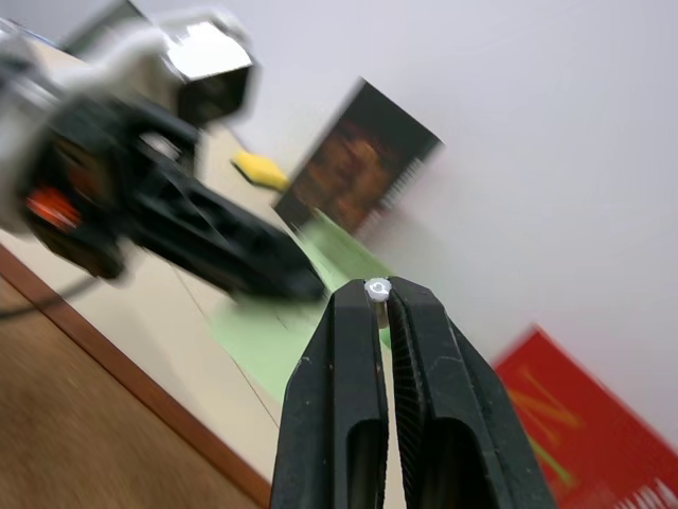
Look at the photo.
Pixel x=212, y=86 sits 17.2 cm from the camera.
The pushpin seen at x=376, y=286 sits 9.4 cm from the camera.
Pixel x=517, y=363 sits 51.3 cm from the camera.
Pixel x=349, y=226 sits 68.1 cm from the camera.
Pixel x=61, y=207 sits 13.3 cm from the camera.
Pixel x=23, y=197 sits 13.2 cm from the camera.
